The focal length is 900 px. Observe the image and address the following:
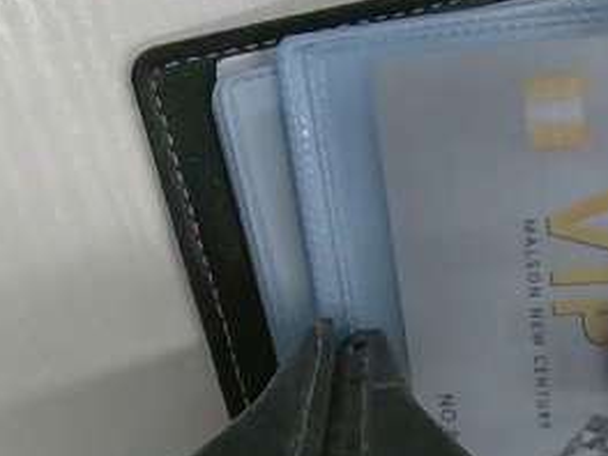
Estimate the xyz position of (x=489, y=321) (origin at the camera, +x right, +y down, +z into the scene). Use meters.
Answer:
(0.029, 0.015, 0.139)

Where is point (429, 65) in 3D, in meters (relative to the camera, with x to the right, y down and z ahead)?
(0.018, -0.023, 0.128)

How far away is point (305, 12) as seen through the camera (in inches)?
5.86

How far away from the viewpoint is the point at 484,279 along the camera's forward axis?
0.448 ft

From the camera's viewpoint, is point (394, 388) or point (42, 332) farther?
point (42, 332)

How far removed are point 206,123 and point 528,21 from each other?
0.171ft

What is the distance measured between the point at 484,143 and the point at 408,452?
5.6 cm

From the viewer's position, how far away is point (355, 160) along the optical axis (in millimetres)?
137

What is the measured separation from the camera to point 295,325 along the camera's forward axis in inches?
5.83

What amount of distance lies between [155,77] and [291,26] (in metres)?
0.023

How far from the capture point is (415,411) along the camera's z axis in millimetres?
101

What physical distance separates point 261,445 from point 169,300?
0.205 feet

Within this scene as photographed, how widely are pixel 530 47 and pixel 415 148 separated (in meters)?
0.022

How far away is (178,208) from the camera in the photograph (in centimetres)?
14.7

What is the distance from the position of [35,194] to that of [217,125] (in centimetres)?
2.9

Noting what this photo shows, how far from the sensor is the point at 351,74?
13.3 centimetres

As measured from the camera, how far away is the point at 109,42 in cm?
14.1

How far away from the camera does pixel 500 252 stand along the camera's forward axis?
134mm

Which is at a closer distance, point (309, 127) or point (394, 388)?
point (394, 388)

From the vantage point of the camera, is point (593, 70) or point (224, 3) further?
point (224, 3)

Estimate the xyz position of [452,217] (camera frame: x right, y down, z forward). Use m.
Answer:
(0.022, -0.002, 0.135)
